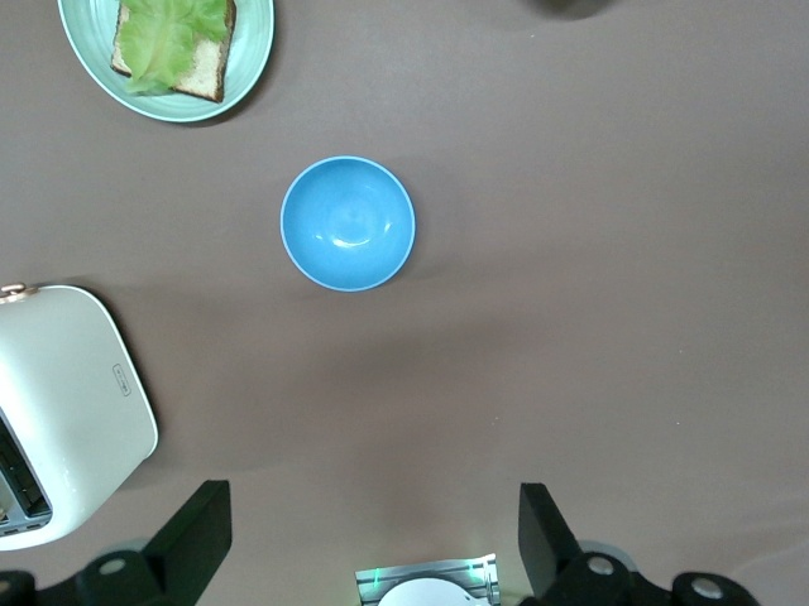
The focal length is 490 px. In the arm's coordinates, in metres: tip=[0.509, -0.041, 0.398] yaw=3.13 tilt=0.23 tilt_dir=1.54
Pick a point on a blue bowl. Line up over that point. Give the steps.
Blue bowl: pixel (346, 211)
Going straight down, the gripper lands at: (398, 263)
Error right in the image: about -0.055 m
Error up in the image: about 0.048 m
Image right, in the arm's axes = (cos(yaw), sin(yaw)) = (cos(3.13), sin(3.13)) = (-1.000, 0.012)
Image up, in the arm's axes = (-sin(yaw), cos(yaw)) = (-0.012, -1.000)
Move = error right * image right + error up * image up = -0.055 * (-1.000, 0.012) + 0.048 * (-0.012, -1.000) = (0.054, -0.049) m
New position = tip + move = (0.509, -0.041) + (0.054, -0.049) = (0.563, -0.090) m
Distance to move = sqrt(0.054^2 + (-0.049)^2) = 0.073 m
Lined up already (within 0.02 m)? 0.073 >= 0.02, so no
